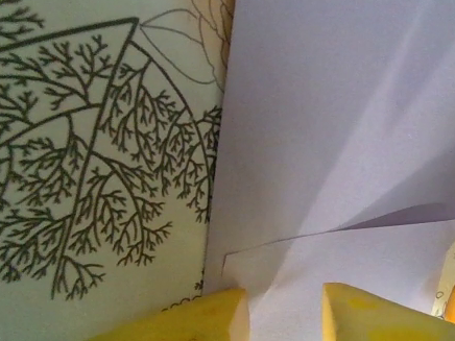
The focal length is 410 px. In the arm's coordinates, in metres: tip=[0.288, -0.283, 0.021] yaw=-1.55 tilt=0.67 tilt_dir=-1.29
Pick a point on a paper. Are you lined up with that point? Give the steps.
Paper: at (368, 8)
Going straight down, the gripper lands at: (269, 293)
Offset right in the image ~ 0.028 m
Offset up in the image ~ 0.065 m
Image right, in the arm's axes = (cos(yaw), sin(yaw)) = (cos(-1.55), sin(-1.55)) = (0.021, -1.000)
Image up, in the arm's axes = (-sin(yaw), cos(yaw)) = (1.000, 0.021)
Move = offset right * image right + offset up * image up = 0.028 * (0.021, -1.000) + 0.065 * (1.000, 0.021) = (0.066, -0.027) m
New position = tip + move = (0.288, -0.283) + (0.066, -0.027) = (0.354, -0.310) m
Length of the move = sqrt(0.066**2 + (-0.027)**2) = 0.071 m
Lined up (within 0.02 m)? 0.071 >= 0.02, so no
